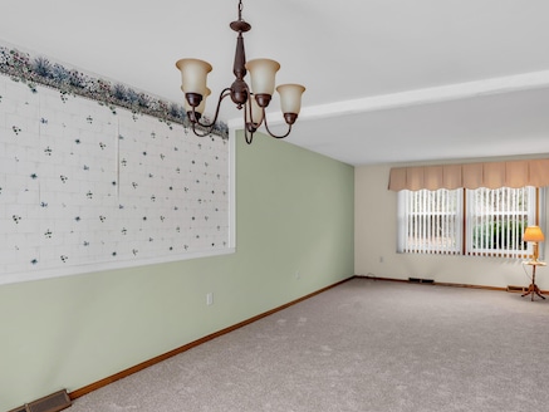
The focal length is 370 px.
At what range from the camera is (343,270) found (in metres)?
6.64

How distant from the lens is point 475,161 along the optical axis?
601cm

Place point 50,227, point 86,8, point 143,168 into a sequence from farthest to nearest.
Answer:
point 143,168 > point 50,227 > point 86,8

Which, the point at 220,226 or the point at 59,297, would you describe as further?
the point at 220,226

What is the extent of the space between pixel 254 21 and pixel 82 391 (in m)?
2.66

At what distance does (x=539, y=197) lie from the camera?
18.2 ft

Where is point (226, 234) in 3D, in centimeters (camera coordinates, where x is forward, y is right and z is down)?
(403, -50, 31)

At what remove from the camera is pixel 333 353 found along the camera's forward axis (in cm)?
324

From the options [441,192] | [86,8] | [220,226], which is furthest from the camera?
[441,192]

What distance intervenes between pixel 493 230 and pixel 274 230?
3.83 m

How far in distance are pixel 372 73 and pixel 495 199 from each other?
4430 mm

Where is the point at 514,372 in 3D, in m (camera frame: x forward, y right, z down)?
(2.74, 1.89, 1.31)

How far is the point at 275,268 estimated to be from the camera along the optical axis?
476cm

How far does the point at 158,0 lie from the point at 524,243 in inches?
242

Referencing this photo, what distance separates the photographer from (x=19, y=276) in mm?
2379

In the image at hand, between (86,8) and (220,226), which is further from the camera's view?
(220,226)

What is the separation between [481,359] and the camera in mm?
3009

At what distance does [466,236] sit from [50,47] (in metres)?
6.14

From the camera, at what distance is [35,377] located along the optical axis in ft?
7.96

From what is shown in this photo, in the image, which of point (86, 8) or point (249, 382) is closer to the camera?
point (86, 8)

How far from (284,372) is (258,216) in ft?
6.57

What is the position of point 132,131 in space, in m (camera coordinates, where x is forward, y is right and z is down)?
(3.09, -1.13, -0.59)

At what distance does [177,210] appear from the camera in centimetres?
346
